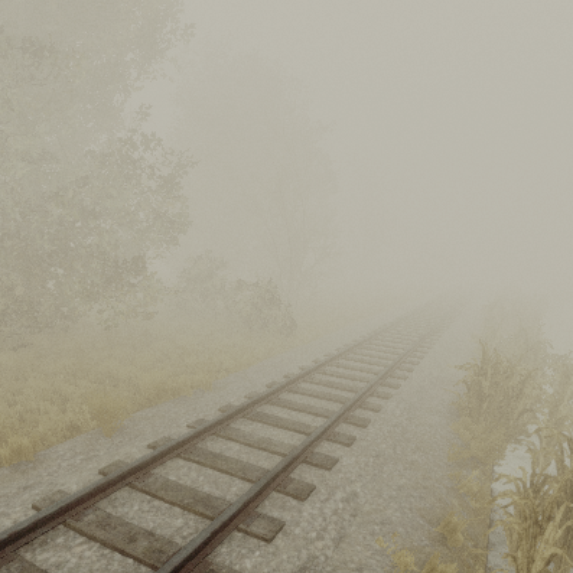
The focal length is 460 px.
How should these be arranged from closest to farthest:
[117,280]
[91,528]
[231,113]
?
[91,528] < [117,280] < [231,113]

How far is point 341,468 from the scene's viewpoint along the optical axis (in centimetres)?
657

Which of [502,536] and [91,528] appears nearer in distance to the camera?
[91,528]

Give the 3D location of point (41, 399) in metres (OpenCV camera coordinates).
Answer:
(-5.07, 2.33, 8.87)

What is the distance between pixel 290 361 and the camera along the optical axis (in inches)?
527

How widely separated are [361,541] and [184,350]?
28.6 ft

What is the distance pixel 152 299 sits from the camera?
15241mm

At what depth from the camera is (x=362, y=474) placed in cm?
662

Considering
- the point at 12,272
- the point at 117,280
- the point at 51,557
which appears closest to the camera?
the point at 51,557

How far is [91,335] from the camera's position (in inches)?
562

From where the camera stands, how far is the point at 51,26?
14852 millimetres

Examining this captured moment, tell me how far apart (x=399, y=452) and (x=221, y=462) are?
3.20 metres

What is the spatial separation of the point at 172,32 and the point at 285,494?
54.3 feet

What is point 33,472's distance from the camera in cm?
570

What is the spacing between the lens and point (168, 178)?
15548mm

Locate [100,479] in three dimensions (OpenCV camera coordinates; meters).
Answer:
(-2.19, 2.28, 5.04)

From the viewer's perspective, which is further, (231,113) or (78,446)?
(231,113)

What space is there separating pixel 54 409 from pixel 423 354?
37.3 ft

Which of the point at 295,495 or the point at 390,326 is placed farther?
the point at 390,326

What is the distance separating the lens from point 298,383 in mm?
10436

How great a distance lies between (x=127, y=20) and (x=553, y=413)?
15.6 meters
